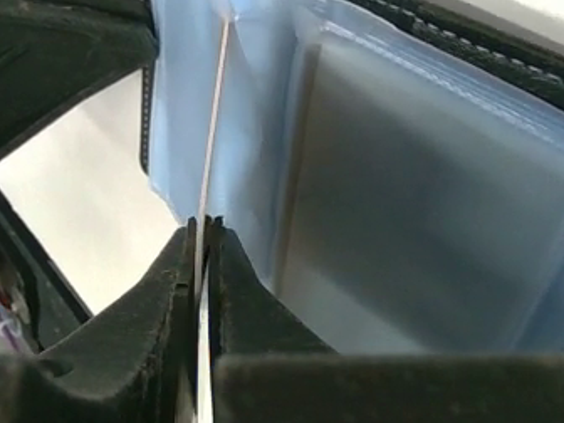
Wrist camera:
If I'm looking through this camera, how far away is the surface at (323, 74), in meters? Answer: 0.140
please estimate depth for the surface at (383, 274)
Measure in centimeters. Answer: 14.9
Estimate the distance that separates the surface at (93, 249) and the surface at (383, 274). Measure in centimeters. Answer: 20.8
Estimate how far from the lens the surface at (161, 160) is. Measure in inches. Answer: 8.4
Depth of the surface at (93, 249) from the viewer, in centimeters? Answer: 32.2
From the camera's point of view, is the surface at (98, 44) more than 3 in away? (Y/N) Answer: Y
